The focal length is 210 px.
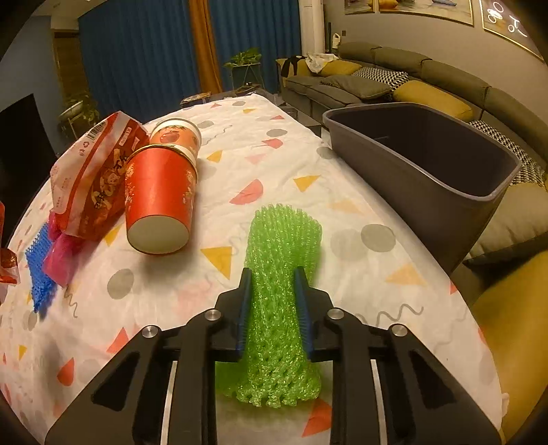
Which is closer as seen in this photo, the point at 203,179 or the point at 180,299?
the point at 180,299

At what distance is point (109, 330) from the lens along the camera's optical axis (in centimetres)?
11.0

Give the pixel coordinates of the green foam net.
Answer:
(279, 301)

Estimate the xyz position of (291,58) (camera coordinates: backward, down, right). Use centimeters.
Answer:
(-204.4, -206.9, 24.4)

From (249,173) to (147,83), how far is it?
10.621 ft

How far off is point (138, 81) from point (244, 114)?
10.098 ft

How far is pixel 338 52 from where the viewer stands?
200.4cm

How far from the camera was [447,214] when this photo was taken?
0.113 meters

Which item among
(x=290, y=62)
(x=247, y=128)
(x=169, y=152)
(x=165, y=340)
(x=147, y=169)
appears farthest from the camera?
(x=290, y=62)

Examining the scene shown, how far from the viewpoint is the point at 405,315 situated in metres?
0.109

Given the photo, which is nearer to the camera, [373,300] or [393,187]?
[373,300]

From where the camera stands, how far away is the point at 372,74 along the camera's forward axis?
4.698ft

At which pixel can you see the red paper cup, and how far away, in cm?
[159, 202], 13.5 cm

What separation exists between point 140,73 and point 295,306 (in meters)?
3.419

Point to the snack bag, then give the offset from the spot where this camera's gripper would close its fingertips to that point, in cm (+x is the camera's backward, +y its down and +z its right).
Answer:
(92,178), offset (-3.9, -8.7, -20.1)

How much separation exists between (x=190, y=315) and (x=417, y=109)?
432 mm

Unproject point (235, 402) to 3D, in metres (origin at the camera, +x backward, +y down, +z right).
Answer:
(-0.084, 0.098, -0.020)

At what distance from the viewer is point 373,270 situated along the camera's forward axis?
13.5 centimetres

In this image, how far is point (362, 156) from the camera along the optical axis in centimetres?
19.0

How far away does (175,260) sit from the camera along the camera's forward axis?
154mm

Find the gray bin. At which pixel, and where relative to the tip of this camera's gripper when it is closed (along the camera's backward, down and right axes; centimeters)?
(425, 164), offset (-17.5, -14.5, 28.0)
